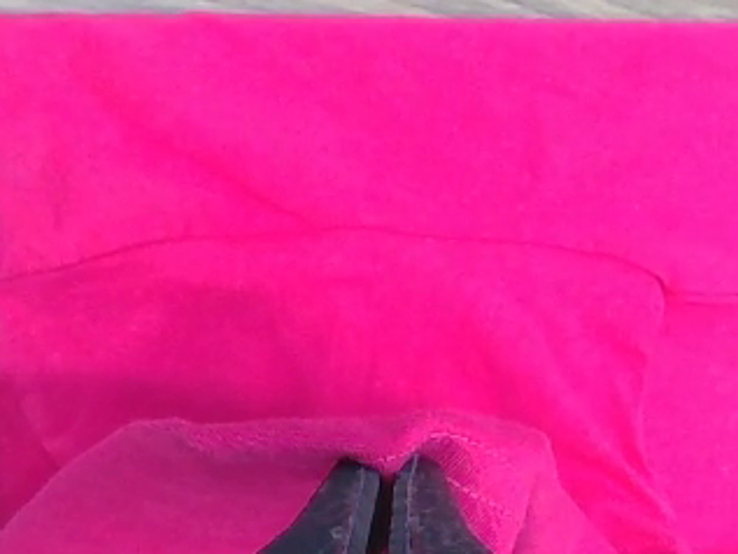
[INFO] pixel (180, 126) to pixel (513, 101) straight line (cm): 10
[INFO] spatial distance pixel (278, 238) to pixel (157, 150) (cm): 4
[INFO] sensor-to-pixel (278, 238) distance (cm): 27
